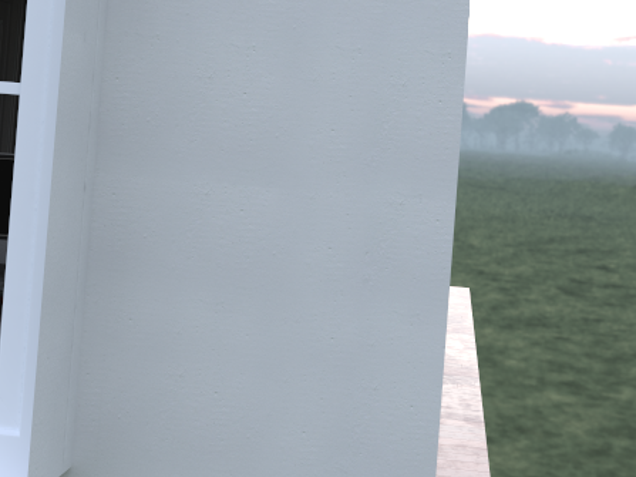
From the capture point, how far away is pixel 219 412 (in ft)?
8.04

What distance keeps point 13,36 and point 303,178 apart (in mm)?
5960

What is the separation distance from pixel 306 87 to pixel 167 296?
484 mm

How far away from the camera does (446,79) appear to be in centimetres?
236

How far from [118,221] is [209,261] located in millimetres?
195

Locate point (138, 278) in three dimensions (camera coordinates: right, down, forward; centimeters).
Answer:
(-35, 8, 245)

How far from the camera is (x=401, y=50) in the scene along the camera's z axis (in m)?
2.37

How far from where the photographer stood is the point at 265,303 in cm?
243

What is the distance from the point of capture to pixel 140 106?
95.6 inches

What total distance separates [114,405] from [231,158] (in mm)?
527

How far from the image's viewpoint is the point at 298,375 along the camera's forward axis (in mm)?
2427

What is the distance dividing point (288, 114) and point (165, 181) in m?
0.27

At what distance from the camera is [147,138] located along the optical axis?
243cm

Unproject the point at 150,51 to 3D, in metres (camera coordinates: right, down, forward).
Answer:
(-0.33, -0.36, 2.42)

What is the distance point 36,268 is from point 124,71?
415mm

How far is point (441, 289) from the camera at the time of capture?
239cm

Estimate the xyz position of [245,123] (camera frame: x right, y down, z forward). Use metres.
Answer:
(-0.14, -0.22, 2.41)

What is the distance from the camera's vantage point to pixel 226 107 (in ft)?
7.90
